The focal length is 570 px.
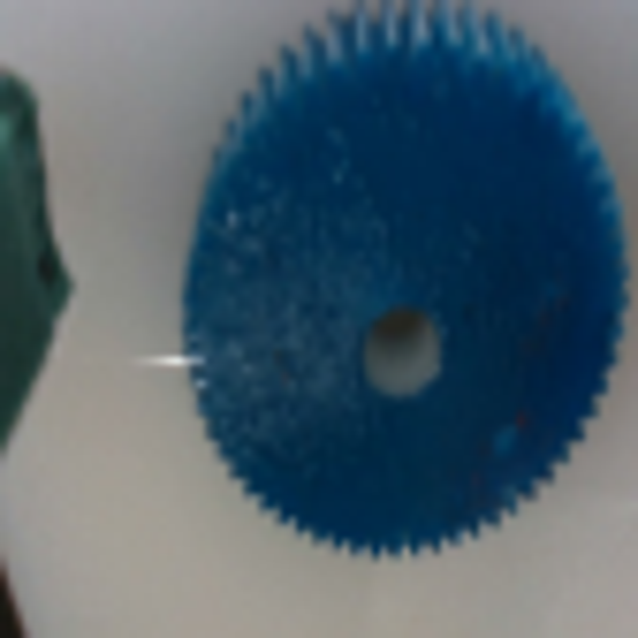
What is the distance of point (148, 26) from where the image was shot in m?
0.254

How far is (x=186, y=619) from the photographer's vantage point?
0.374 meters

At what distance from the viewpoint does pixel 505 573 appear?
1.095ft

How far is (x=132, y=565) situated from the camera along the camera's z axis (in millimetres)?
363

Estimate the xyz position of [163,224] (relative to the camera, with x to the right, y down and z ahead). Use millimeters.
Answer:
(-83, -51, 289)

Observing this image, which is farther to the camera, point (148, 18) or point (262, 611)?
point (262, 611)

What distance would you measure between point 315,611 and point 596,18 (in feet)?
1.272

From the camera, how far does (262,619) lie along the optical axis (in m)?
0.362

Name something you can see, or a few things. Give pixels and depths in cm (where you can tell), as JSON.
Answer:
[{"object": "blue gear", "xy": [391, 337]}, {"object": "white table", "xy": [155, 535], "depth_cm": 35.0}]

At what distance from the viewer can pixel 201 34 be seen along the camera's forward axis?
0.250m

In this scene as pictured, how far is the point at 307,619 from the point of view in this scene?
1.172 feet

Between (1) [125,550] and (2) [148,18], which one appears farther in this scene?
(1) [125,550]

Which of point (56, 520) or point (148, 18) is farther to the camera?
point (56, 520)

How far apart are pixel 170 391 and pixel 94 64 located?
18.2cm

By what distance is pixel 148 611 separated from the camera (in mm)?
379

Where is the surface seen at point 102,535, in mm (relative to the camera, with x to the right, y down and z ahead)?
(-149, 145, 356)

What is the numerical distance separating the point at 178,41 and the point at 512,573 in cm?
36.2

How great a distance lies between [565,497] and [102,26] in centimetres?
36.5
